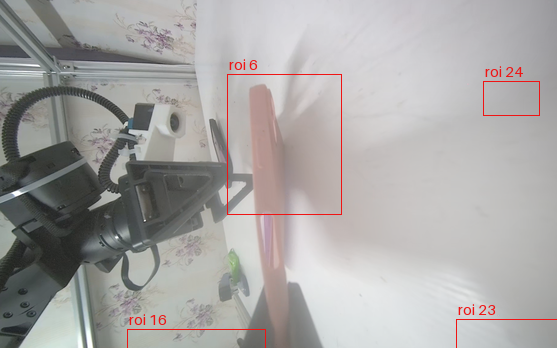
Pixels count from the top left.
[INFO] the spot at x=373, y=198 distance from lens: 10.7 centimeters
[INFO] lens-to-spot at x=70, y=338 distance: 53.0 centimeters
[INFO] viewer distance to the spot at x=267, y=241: 8.7 centimeters
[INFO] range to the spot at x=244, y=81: 25.9 centimeters
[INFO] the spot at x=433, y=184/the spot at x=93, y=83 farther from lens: the spot at x=93, y=83
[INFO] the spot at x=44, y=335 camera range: 51.4 centimeters
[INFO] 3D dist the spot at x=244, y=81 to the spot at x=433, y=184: 23.5 centimeters
